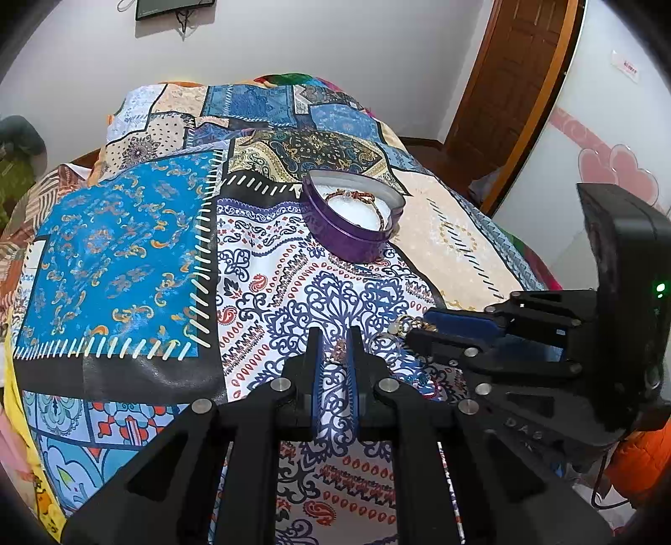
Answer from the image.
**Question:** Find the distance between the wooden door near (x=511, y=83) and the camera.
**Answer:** It's about 113.0 cm away.

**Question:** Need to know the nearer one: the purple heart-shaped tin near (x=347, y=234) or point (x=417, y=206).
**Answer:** The purple heart-shaped tin near (x=347, y=234) is closest.

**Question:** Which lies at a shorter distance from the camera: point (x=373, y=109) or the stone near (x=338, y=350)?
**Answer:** That would be the stone near (x=338, y=350).

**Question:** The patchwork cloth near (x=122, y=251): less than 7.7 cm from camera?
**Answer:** No

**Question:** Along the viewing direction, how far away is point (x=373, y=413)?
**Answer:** Depth: 7.1 cm.

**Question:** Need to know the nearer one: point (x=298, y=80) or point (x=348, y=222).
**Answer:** Point (x=348, y=222), by the look of it.

